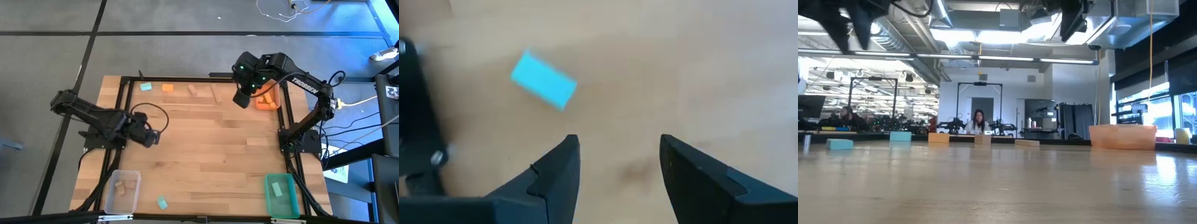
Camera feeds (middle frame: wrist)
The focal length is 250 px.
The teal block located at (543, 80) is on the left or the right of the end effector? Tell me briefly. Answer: Left, as far as I can tell.
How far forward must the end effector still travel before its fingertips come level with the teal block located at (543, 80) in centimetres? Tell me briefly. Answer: Around 15.0 centimeters forward.
